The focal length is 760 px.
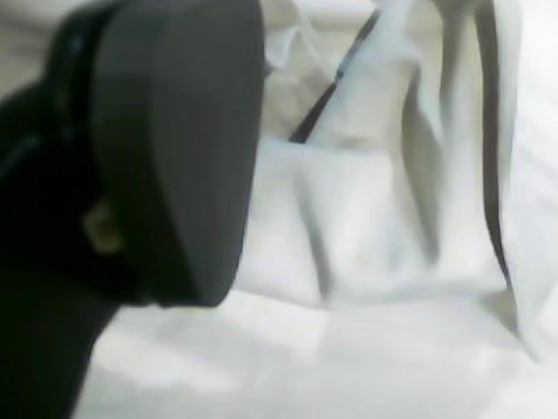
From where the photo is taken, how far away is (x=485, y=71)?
127 mm

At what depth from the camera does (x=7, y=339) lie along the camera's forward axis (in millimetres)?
79

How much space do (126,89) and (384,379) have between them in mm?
144

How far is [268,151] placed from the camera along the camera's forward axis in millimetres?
145

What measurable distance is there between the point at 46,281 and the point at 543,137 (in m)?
0.120

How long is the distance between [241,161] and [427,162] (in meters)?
0.047

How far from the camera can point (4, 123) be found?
0.267 ft

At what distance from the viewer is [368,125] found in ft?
0.467

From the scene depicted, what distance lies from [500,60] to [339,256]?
0.047 m

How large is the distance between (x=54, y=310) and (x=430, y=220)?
7.3 centimetres

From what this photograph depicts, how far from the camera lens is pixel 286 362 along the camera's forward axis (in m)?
0.197

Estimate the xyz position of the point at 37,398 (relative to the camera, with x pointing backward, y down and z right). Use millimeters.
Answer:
(-84, 18, -22)

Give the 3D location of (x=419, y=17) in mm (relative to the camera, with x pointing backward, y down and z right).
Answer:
(-139, -36, 26)

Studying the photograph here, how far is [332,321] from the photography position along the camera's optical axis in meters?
0.196

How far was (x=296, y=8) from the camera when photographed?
0.149 meters

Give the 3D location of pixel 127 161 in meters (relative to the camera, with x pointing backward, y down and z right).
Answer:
(-0.079, -0.005, -0.014)

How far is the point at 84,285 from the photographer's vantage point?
0.291 ft
